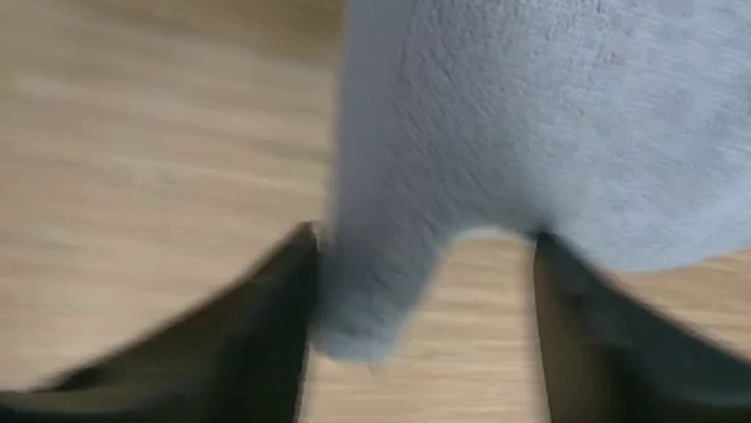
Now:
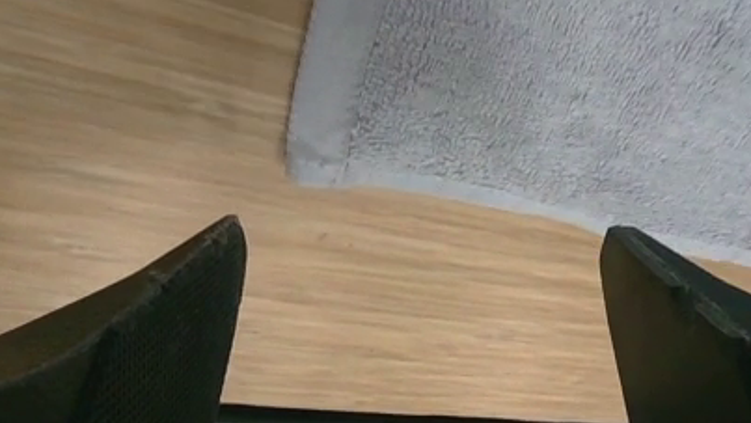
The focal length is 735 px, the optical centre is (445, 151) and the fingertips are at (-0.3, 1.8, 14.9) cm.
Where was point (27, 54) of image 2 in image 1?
out of view
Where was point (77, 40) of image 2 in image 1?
[29, 134]
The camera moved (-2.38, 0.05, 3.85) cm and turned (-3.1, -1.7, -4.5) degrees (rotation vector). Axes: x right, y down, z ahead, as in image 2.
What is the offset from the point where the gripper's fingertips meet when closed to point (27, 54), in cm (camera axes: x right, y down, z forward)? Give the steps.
In image 1: out of view, so can't triangulate
Depth by eye ≈ 14.7 cm
Right of the camera ≈ -8.5 cm
Down from the camera ≈ -2.0 cm
Offset = (right, down, depth) − fingertips = (-8.5, -2.0, 14.7) − (-0.3, 1.8, 14.9) = (-8.2, -3.8, -0.2) cm
Between the fingers? no
